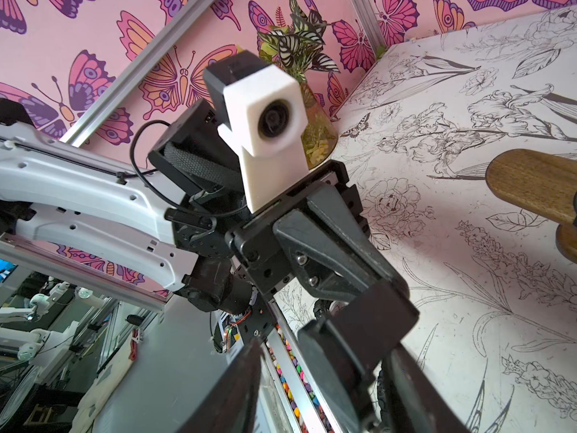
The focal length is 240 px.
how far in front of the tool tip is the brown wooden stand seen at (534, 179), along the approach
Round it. 16 cm
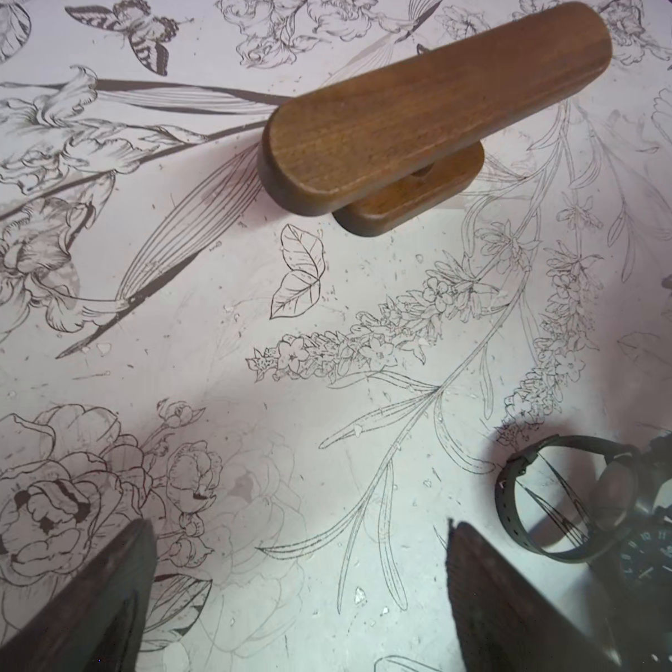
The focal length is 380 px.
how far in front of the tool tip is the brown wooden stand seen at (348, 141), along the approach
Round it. 13 cm
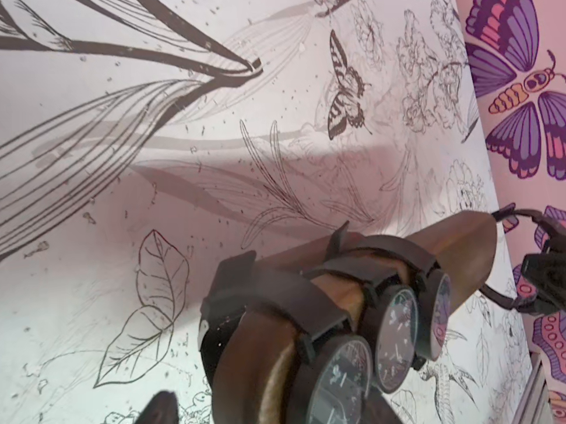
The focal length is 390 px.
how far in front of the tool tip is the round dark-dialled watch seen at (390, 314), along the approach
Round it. 5 cm
